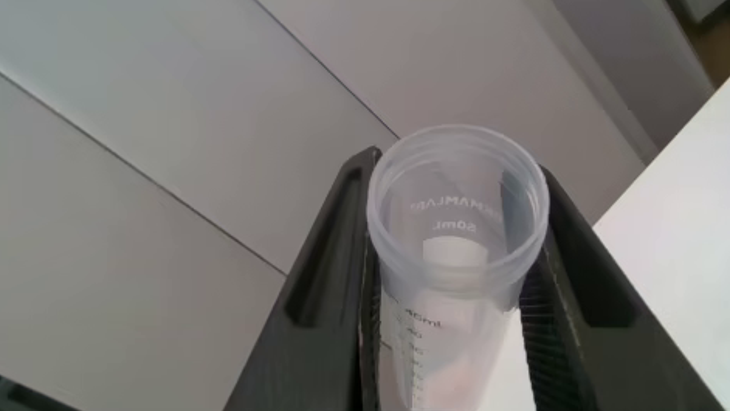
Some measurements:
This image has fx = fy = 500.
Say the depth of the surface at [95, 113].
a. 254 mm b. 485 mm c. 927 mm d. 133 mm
c
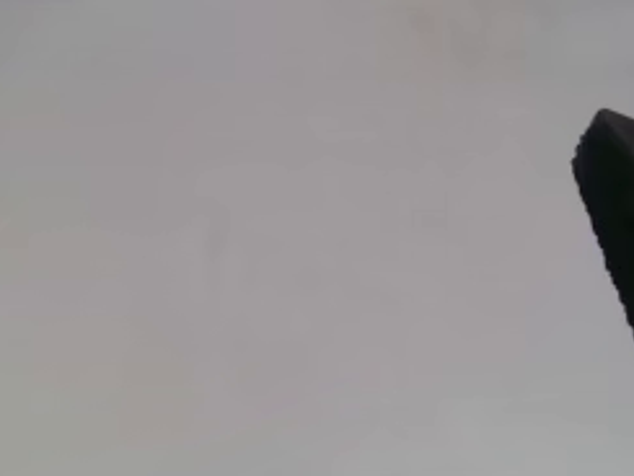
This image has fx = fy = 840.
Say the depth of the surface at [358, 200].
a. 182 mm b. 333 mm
b
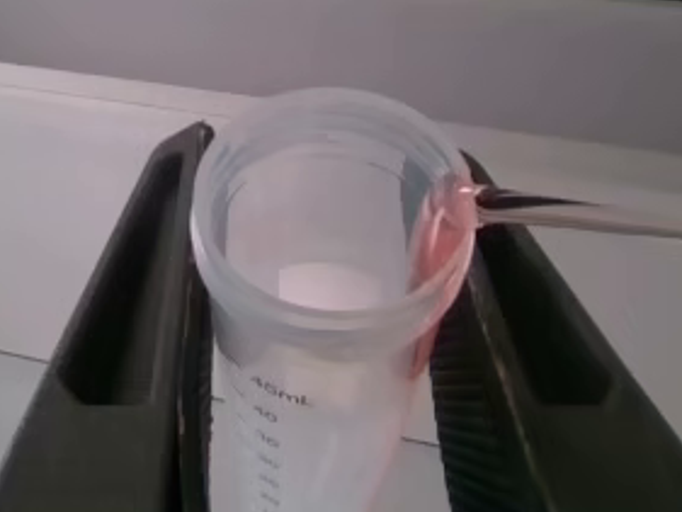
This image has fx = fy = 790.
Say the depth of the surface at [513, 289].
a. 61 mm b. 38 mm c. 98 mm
c
